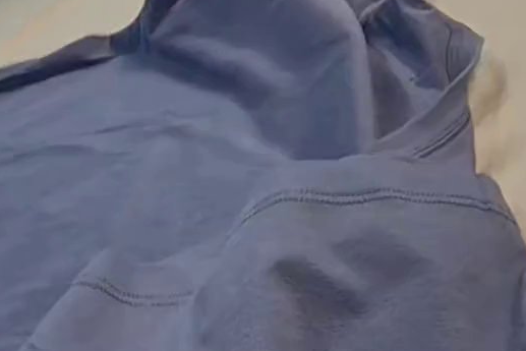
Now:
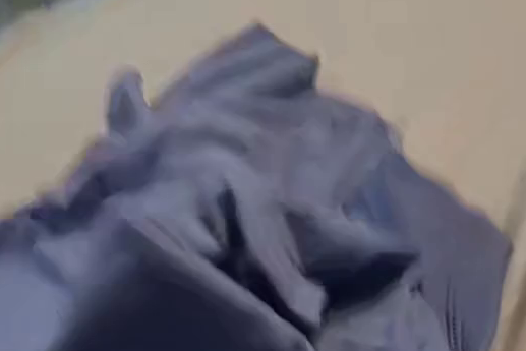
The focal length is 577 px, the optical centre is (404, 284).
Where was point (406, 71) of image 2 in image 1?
[514, 34]
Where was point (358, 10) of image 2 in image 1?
out of view
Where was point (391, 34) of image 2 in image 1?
out of view
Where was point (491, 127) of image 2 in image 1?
out of view
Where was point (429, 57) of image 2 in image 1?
out of view
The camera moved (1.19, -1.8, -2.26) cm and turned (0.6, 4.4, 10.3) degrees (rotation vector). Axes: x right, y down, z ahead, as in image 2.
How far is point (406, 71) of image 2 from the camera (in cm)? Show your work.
In image 1: (514, 34)
Lens distortion: too large to triangulate
Depth by eye ≈ 34.0 cm
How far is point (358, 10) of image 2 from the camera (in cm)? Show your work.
In image 1: out of view, so can't triangulate
Depth by eye ≈ 43.4 cm
